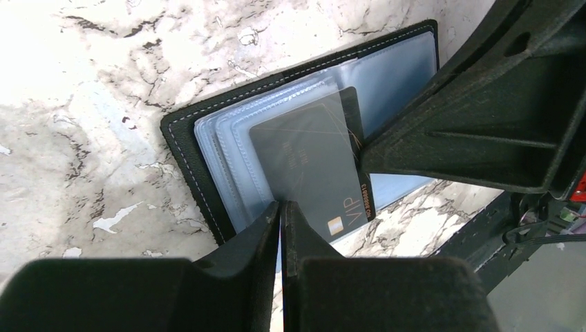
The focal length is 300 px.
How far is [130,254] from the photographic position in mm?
136

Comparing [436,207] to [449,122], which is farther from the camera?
[436,207]

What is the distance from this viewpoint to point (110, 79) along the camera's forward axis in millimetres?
112

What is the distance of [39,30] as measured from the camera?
0.323 ft

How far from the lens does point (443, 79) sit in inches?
5.28

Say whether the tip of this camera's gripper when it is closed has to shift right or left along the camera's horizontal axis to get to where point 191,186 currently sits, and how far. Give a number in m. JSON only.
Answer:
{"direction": "left", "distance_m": 0.039}

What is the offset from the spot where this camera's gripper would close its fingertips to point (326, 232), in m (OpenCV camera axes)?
(0.025, 0.017, 0.022)

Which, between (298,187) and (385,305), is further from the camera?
(298,187)

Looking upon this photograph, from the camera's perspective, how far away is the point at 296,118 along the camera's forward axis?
0.456 feet

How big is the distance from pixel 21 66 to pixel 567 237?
0.464m

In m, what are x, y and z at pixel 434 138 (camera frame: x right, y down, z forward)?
(0.065, -0.015, 0.141)

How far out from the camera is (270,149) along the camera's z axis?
138 millimetres

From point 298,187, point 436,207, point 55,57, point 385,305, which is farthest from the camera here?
point 436,207

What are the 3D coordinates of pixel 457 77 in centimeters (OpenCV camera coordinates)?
(7.0, -4.0, 12.8)

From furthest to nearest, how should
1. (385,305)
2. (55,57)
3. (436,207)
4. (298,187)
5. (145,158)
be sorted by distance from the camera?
(436,207)
(298,187)
(145,158)
(55,57)
(385,305)

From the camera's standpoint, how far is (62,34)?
10.1 cm

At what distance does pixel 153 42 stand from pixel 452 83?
122mm

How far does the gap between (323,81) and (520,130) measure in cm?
8.9

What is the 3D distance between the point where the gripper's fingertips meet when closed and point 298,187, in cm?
1.3

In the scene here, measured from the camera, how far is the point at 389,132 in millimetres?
147

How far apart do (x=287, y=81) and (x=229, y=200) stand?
6.1 centimetres

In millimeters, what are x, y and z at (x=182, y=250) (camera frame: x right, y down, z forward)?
(-56, 40, 148)

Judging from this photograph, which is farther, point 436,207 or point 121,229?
point 436,207

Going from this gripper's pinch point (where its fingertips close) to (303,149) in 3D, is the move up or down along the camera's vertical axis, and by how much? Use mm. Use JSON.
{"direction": "up", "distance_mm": 28}

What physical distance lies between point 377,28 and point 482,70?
62 millimetres

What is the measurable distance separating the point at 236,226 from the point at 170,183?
0.120 feet

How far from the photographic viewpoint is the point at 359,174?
0.168 meters
